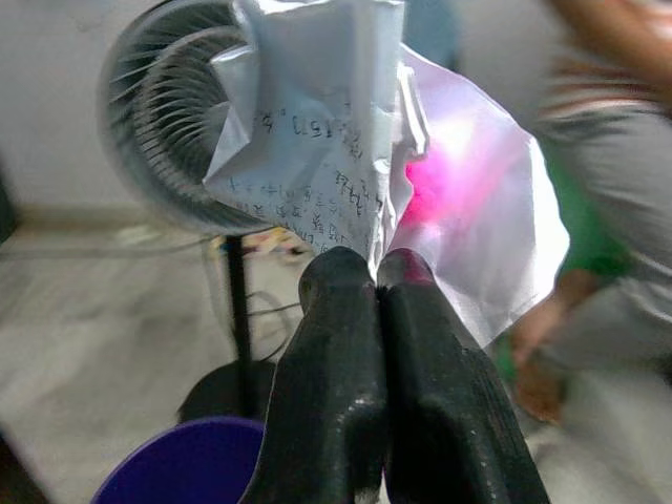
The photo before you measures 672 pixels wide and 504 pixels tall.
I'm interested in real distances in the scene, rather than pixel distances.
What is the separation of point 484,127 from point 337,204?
0.04m

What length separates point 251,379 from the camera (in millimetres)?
838

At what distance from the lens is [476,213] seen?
11.0 cm

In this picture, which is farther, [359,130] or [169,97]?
[169,97]

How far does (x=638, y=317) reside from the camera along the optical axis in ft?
2.06

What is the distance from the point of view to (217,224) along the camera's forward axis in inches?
20.34

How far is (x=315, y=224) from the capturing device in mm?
131

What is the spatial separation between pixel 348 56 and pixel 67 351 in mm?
1164

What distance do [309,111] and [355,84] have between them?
2.2 centimetres

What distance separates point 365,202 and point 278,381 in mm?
56

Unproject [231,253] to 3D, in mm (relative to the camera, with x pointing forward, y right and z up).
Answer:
(686, -167, -7)

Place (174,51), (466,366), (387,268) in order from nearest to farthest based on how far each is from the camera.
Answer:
(466,366) → (387,268) → (174,51)

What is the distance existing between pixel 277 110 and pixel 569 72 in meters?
0.90

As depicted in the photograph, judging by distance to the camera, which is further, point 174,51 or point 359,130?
point 174,51

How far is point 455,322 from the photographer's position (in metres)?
0.07

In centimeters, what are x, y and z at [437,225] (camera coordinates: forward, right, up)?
(11.7, 2.8, 0.6)

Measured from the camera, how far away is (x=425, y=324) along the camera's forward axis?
0.07m

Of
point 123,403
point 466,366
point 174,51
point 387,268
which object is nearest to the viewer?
point 466,366

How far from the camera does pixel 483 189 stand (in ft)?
0.35

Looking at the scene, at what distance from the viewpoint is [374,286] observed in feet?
0.27

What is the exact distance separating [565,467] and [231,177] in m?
0.99

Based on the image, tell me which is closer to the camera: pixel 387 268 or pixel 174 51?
pixel 387 268

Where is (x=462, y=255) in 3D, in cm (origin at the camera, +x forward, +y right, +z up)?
(11.4, 3.4, -0.2)
